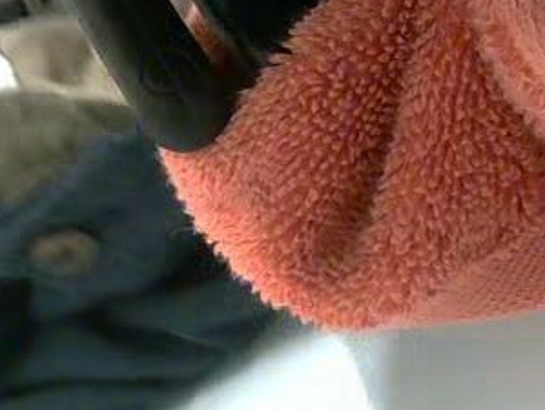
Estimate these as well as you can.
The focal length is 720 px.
<question>i need the depth for the button at <66, 252>
Answer in mm. Number only.</question>
<answer>226</answer>
<question>Quick check: how far is the button at <66, 252> from the point at <310, 343>? Answer in mm. Number only.</question>
<answer>85</answer>
<question>What distance is the point at <354, 378> from the camera at? Answer in mm. Number only.</question>
<answer>220</answer>
<question>Compare the depth of the point at <310, 343> and the point at <514, 328>; which is closer to the camera?</question>
<answer>point at <514, 328></answer>
